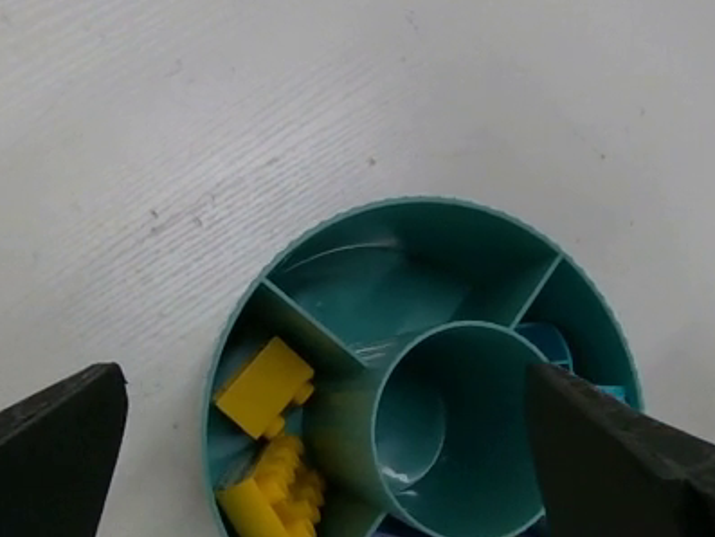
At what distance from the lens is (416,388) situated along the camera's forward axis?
0.939ft

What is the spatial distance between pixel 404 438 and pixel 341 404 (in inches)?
3.01

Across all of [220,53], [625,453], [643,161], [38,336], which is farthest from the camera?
[643,161]

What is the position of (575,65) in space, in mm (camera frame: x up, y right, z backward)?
(104, 113, -370)

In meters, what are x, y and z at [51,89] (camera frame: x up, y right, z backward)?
(0.075, -0.129, -0.297)

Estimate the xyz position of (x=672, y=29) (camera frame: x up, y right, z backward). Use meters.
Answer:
(0.130, 0.172, -0.392)

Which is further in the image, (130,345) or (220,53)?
(220,53)

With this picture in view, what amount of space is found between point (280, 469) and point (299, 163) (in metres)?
0.15

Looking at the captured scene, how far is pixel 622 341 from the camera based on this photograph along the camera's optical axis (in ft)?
0.79

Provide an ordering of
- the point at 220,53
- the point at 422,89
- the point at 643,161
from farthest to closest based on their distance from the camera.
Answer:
the point at 643,161
the point at 422,89
the point at 220,53

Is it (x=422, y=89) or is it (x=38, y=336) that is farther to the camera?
(x=422, y=89)

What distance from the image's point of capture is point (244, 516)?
0.680 feet

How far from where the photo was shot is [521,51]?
0.36 metres

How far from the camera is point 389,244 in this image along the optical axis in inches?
11.13

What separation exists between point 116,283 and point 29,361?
0.04 m

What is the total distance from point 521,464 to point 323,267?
0.365 ft

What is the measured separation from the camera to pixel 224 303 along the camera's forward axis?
11.82 inches

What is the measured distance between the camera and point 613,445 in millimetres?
98

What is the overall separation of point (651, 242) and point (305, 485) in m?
0.23

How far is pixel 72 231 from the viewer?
28.9 centimetres

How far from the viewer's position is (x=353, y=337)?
285 millimetres

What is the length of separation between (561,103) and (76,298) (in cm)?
25.1

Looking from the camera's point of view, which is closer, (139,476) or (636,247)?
(139,476)
